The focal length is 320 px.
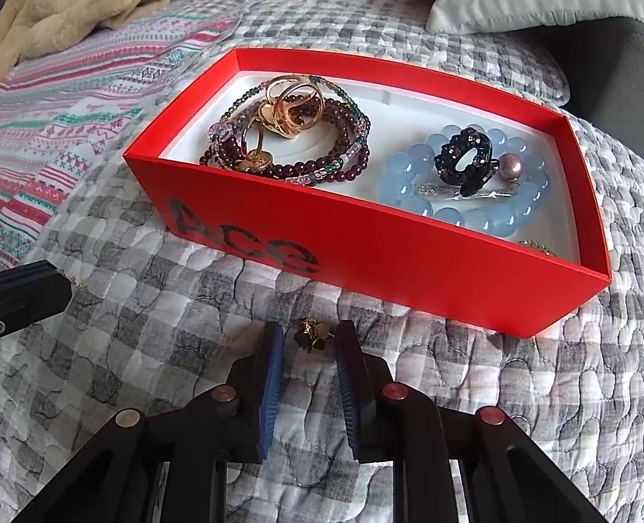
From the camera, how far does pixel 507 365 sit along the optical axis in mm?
114

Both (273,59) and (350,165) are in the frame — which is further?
(273,59)

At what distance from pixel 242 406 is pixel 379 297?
0.247ft

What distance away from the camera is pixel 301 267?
13.2 centimetres

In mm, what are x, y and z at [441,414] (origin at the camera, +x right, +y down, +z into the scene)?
(32, 41, 74)

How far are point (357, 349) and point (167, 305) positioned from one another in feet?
0.288

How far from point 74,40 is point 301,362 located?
0.869 m

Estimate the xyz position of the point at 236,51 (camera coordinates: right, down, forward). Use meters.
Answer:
(-0.046, -0.115, 0.143)

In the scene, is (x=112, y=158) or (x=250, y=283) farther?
(x=112, y=158)

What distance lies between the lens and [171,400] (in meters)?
0.111

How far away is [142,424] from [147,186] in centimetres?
9.6

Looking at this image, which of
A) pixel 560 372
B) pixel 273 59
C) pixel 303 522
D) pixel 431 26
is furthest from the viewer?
pixel 431 26

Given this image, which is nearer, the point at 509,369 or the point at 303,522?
the point at 303,522

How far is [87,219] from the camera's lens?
15.9 centimetres

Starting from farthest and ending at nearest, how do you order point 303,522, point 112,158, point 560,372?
point 112,158 → point 560,372 → point 303,522

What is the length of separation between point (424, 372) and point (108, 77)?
0.576m

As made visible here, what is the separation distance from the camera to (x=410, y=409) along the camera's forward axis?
7.2 cm

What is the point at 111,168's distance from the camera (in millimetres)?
183

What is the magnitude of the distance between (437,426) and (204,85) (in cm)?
16.7

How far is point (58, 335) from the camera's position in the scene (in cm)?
12.0

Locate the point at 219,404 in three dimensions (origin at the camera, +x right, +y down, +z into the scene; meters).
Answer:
(-0.026, 0.036, 0.072)

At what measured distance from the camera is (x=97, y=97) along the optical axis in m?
0.317

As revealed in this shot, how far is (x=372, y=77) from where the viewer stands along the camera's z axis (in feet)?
0.449
